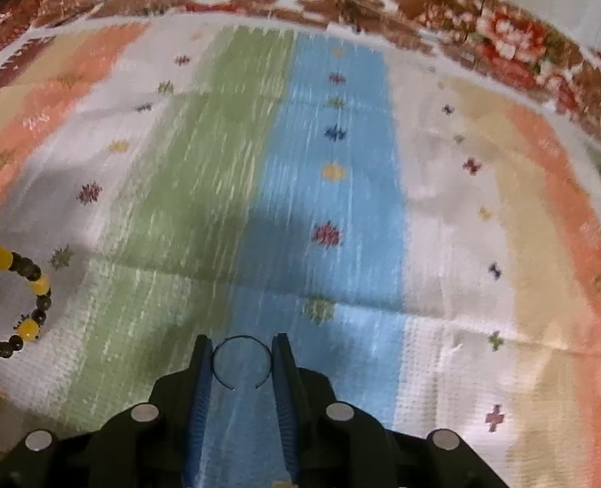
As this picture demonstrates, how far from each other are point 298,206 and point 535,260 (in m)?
0.23

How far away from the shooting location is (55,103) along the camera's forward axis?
30.8 centimetres

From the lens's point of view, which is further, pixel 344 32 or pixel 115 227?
pixel 344 32

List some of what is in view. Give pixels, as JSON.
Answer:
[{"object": "thin dark open ring", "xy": [242, 341]}]

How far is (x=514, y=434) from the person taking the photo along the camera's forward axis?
0.19m

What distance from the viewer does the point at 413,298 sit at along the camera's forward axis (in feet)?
0.78

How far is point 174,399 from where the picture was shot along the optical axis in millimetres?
80

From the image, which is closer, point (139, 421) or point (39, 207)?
point (139, 421)

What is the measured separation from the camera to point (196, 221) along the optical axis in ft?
0.81

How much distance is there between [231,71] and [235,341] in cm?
30.7

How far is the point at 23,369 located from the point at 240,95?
31.8 centimetres

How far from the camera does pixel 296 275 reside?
23.4 cm

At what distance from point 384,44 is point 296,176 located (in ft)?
1.13

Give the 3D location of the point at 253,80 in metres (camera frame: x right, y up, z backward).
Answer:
(-0.047, 0.182, -0.357)

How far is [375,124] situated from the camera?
13.37 inches

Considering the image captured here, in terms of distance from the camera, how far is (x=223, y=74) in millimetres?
359

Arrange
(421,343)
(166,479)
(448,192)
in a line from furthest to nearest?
(448,192), (421,343), (166,479)

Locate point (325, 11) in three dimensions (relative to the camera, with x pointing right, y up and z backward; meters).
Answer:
(0.060, 0.403, -0.512)
